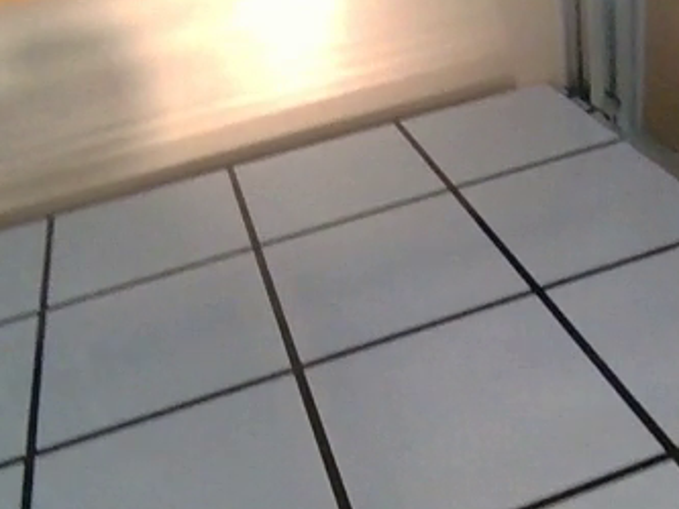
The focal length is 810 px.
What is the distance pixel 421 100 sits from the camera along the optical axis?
519mm

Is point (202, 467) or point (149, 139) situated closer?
point (202, 467)

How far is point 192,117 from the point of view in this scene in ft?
1.622

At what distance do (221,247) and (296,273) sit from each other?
0.172 feet

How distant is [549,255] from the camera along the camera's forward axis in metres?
0.340

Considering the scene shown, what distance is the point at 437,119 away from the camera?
483mm

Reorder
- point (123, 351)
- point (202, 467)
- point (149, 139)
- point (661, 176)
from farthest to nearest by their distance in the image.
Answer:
point (149, 139) > point (661, 176) > point (123, 351) > point (202, 467)

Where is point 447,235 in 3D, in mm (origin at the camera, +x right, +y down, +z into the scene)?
(50, -9, 371)

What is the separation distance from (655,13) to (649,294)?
23.4 cm

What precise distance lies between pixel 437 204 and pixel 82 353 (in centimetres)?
17.5

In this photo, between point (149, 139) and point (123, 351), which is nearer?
point (123, 351)

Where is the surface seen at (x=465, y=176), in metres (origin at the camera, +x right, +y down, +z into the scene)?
(0.065, -0.040, 0.417)

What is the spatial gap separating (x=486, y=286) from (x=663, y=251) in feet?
0.250

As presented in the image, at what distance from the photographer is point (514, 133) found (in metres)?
0.447

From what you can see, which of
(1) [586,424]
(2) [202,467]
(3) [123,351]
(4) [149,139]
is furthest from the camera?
(4) [149,139]

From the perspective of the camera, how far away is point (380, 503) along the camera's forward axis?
243mm

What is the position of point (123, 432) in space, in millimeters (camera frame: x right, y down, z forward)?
(-78, 65, 300)

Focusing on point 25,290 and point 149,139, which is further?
point 149,139

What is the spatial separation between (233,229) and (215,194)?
0.044 metres

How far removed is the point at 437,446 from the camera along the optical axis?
0.259 meters

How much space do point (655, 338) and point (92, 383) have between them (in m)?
0.219

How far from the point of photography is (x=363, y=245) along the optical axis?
37.9 centimetres

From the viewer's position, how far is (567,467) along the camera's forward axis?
0.238 meters
